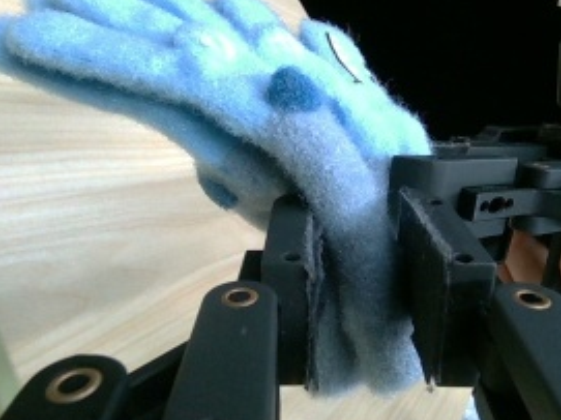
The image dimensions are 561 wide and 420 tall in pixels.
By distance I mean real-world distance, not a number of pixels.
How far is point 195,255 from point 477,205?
0.198 metres

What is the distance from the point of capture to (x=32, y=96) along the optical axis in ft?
0.819

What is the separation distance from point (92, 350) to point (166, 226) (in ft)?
0.277

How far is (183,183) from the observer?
30.0cm

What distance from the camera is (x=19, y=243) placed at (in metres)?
0.211

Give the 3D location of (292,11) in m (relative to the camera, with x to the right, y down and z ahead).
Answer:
(0.017, -0.268, 0.598)

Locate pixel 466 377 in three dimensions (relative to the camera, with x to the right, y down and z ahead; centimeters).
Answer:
(2.8, 2.5, 6.6)

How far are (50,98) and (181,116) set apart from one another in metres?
0.198

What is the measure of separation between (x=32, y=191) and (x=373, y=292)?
0.197m

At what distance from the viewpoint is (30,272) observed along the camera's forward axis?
0.686ft

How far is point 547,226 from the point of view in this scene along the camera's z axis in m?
0.124

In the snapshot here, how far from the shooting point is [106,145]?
0.884ft

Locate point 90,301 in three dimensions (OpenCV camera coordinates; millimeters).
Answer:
(-89, 43, 221)

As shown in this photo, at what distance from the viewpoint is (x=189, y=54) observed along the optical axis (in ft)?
0.295

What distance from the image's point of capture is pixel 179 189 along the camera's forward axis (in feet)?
0.969

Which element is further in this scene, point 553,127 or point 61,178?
point 61,178

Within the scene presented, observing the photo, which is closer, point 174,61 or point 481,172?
point 174,61

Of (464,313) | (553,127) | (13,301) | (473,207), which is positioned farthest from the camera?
(13,301)

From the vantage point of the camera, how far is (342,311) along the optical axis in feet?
0.291

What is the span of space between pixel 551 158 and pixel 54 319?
217 mm

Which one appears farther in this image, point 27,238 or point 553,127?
point 27,238

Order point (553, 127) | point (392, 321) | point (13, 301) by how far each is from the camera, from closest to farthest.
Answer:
1. point (392, 321)
2. point (553, 127)
3. point (13, 301)

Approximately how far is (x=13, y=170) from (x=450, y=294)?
22.3cm
